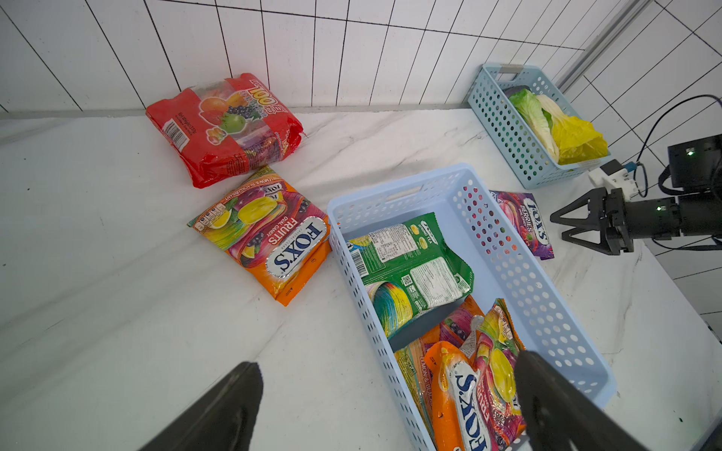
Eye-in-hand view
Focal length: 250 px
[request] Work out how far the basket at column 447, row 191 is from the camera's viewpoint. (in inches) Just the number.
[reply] 17.7
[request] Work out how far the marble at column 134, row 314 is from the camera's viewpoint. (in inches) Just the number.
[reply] 10.9
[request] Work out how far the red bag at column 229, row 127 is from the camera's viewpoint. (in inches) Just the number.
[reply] 13.7
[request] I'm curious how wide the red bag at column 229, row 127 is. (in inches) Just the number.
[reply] 6.1
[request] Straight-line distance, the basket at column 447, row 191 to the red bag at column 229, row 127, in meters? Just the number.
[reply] 0.353
